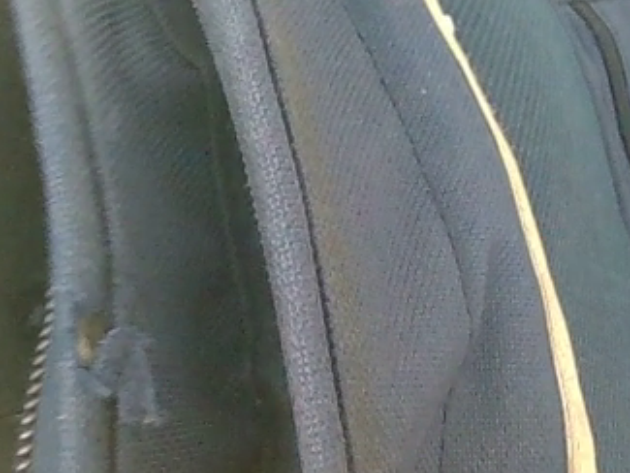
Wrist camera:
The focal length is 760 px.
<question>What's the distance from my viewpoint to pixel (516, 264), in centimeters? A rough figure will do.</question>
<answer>Approximately 13 centimeters</answer>
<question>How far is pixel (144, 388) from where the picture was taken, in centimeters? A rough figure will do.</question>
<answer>Approximately 9 centimeters</answer>
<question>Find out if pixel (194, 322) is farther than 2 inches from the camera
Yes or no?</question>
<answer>Yes</answer>
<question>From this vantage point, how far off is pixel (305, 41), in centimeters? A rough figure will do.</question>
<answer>Approximately 9 centimeters</answer>
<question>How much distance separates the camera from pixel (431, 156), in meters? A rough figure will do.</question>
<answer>Approximately 0.12 meters</answer>
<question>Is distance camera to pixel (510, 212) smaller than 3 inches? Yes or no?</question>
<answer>No</answer>
